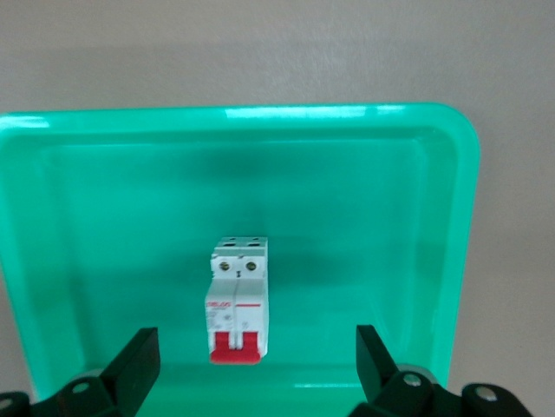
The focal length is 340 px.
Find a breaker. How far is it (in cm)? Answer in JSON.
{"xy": [238, 300], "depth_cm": 20.6}
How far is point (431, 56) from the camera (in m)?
0.223
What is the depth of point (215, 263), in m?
0.222
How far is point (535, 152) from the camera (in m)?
0.239
